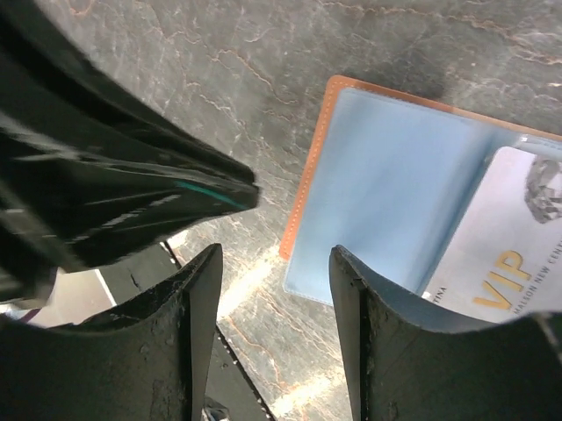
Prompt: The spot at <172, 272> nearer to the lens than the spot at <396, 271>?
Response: No.

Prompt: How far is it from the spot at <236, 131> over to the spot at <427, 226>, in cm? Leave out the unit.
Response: 13.2

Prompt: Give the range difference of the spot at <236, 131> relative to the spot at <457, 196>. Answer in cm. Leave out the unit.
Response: 8.4

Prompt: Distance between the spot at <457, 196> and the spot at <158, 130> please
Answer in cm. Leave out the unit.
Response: 12.2

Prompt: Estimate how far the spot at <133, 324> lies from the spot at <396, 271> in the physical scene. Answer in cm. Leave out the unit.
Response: 12.1

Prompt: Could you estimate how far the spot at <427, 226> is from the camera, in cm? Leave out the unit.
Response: 14.8

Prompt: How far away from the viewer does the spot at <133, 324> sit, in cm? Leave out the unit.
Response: 6.8

